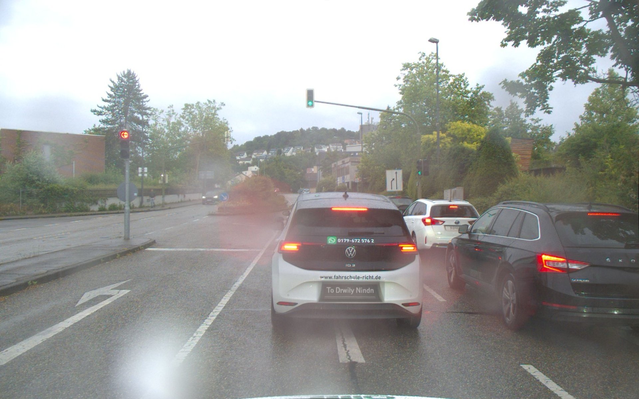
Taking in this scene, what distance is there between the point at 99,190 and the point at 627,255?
146 feet

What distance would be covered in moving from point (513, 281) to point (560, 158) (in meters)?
20.4

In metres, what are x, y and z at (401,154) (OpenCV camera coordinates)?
(6.63, -3.47, 46.26)

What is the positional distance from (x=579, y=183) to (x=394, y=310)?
15888mm

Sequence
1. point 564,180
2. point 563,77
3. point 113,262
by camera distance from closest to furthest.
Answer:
point 113,262
point 563,77
point 564,180

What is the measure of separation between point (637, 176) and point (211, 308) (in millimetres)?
8874

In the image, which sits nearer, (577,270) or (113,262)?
(577,270)

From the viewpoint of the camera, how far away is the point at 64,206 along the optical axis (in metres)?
41.2

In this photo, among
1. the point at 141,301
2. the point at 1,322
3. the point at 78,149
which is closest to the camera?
the point at 1,322

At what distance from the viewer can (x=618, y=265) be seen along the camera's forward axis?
5.47 metres

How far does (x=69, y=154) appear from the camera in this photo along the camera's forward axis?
7609 centimetres

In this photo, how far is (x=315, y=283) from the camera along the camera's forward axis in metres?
5.69

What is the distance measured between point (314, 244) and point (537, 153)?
2972 inches

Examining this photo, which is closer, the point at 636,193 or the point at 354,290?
the point at 354,290

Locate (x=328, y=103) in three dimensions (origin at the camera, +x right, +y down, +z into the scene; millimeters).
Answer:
(208, -4828, 29431)

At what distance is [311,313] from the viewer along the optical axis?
5677mm

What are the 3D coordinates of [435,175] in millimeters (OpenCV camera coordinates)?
(6568, -1179, 31957)

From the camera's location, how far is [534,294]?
5.91m

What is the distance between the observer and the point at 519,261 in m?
6.15

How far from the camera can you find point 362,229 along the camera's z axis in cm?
577

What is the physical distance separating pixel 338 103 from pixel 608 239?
24.7 meters

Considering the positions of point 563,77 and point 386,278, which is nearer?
point 386,278

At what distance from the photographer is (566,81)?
15093 mm
